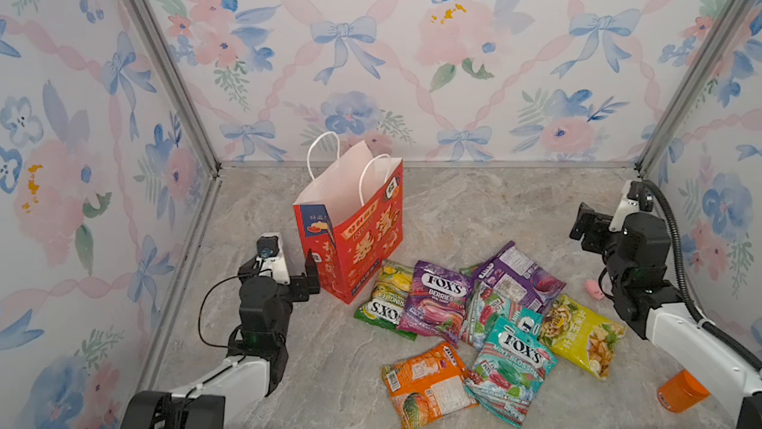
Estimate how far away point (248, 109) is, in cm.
113.3
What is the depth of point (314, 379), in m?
0.872
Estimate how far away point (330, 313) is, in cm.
95.5
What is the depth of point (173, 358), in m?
0.901
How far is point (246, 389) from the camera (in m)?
0.581
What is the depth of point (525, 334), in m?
0.896
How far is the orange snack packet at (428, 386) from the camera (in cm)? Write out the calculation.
True size ~ 15.9 cm
Edges: (389, 402), (468, 370)
Size in the image = sqrt((468 - 389)**2 + (402 - 370)**2) = 85 px
Focal length ~ 450 px
Depth = focal length * true size / size in the image = 450 * 15.9 / 85 = 84.2 cm
